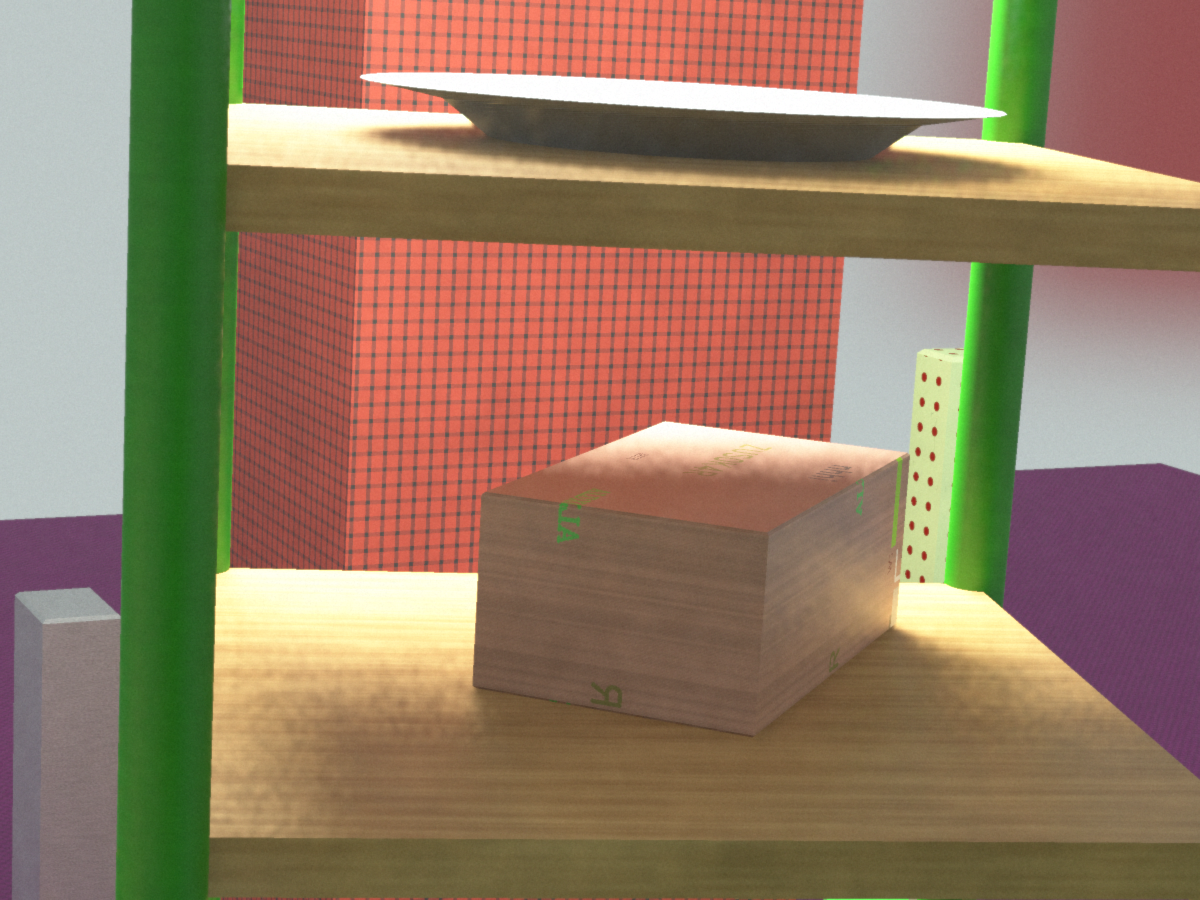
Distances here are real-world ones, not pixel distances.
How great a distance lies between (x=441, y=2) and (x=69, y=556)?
316.9 cm

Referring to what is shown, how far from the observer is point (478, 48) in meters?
1.745

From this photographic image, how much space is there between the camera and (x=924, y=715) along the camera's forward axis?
662mm

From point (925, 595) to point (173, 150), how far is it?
1.242 ft

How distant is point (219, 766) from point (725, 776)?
0.127 m

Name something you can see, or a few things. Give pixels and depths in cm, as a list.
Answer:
- plate (681,123): 59.9 cm

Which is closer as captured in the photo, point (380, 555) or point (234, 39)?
point (234, 39)

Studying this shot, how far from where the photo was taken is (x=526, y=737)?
24.49 inches

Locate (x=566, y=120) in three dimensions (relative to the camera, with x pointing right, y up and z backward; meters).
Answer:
(-0.009, 0.085, -0.609)

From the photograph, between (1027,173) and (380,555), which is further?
(380,555)

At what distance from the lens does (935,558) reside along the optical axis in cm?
193.0

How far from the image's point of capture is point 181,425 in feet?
1.667

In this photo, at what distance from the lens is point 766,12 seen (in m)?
1.848

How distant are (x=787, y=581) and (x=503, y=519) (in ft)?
0.261

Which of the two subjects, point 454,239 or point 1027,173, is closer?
point 454,239

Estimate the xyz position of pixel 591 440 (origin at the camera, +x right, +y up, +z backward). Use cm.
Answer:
(-0.7, 0.7, -185.1)

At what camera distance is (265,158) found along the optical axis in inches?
20.90

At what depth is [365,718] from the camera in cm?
63.0
